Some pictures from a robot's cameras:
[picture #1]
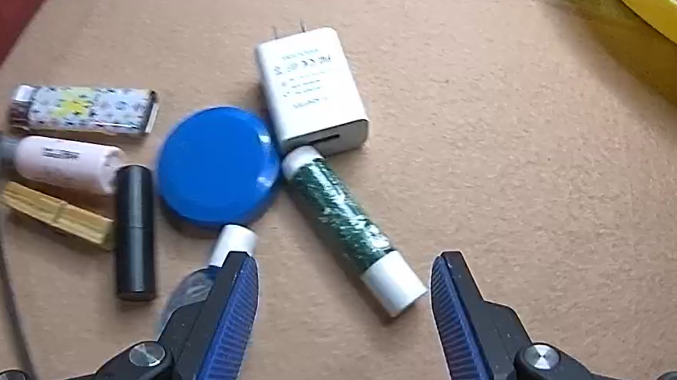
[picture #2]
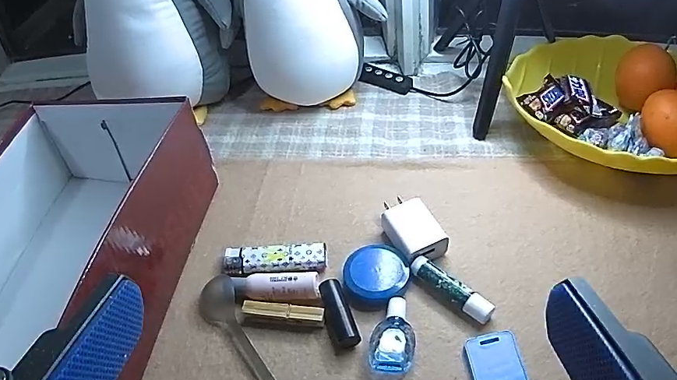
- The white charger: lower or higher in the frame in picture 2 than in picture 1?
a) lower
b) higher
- a
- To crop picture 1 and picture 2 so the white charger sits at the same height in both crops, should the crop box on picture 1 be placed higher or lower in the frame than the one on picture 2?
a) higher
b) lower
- a
